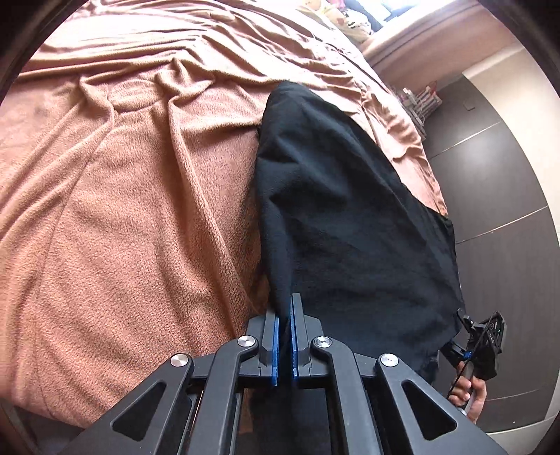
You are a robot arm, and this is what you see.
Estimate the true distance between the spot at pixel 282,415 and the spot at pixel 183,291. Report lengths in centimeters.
9.2 centimetres
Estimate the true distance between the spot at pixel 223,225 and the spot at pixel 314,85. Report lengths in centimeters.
32.2 centimetres
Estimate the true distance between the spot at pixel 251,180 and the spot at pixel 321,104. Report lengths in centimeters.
11.1 centimetres
